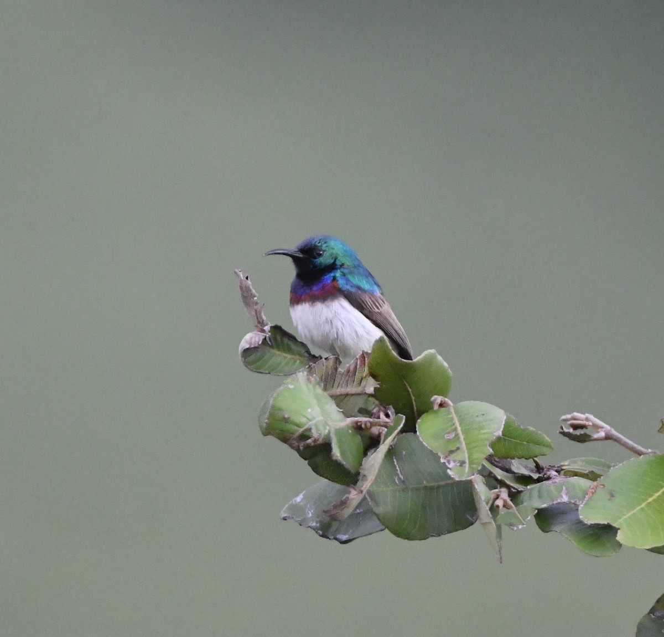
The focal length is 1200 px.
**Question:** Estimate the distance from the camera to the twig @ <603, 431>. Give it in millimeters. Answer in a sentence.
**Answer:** From where the picture was taken, the twig @ <603, 431> is about 585 millimetres away.

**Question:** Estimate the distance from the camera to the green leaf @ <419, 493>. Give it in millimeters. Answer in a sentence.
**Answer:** From where the picture was taken, the green leaf @ <419, 493> is about 571 millimetres away.

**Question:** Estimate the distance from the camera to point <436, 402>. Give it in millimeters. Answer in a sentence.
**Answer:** From where the picture was taken, point <436, 402> is about 574 millimetres away.

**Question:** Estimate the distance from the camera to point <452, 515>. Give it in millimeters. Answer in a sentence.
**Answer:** From where the picture was taken, point <452, 515> is about 570 millimetres away.

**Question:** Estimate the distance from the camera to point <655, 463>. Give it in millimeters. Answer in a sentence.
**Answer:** From where the picture was taken, point <655, 463> is about 560 millimetres away.

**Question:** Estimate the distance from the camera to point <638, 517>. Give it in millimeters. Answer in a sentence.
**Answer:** From where the picture was taken, point <638, 517> is about 548 millimetres away.

